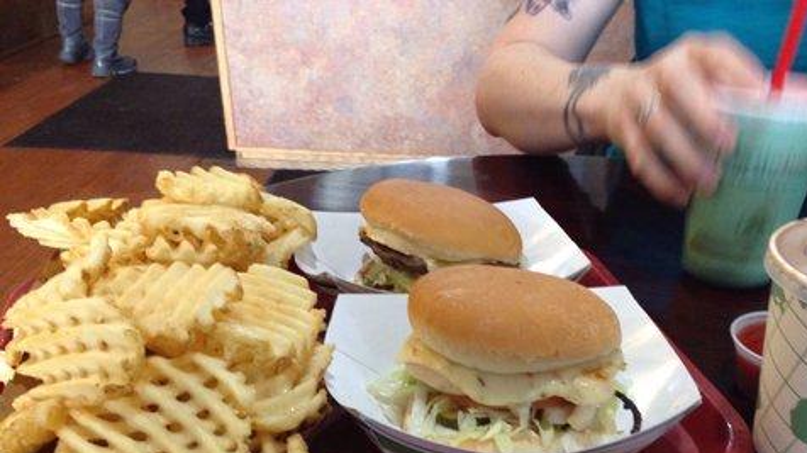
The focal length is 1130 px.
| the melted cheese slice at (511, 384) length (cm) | 11 |
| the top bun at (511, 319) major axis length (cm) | 10 |
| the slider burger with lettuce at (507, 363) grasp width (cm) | 11 |
